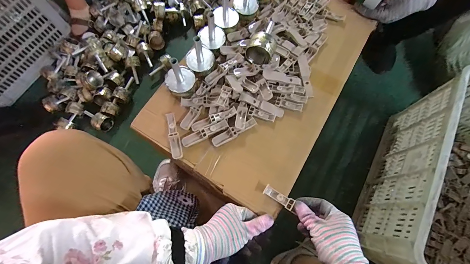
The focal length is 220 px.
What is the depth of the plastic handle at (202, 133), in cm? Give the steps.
Endpoints: (182, 144), (227, 121)
True size ≈ 10.4 cm
Apparent size = √((227 − 182)² + (144 − 121)²) = 51 px
Distance = focal length × true size / apparent size = 220 × 10.4 / 51 = 44.9 cm
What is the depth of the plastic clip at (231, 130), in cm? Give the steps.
Endpoints: (212, 143), (255, 120)
True size ≈ 10.3 cm
Apparent size = √((255 − 212)² + (143 − 120)²) = 49 px
Distance = focal length × true size / apparent size = 220 × 10.3 / 49 = 46.2 cm
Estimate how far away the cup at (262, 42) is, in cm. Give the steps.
Endpoints: (272, 20), (254, 63)
True size ≈ 10.5 cm
Apparent size = √((272 − 254)² + (63 − 20)²) = 47 px
Distance = focal length × true size / apparent size = 220 × 10.5 / 47 = 49.1 cm
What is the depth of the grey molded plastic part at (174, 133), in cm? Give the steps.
Endpoints: (169, 113), (178, 159)
True size ≈ 9.7 cm
Apparent size = √((178 − 169)² + (159 − 113)²) = 47 px
Distance = focal length × true size / apparent size = 220 × 9.7 / 47 = 45.4 cm
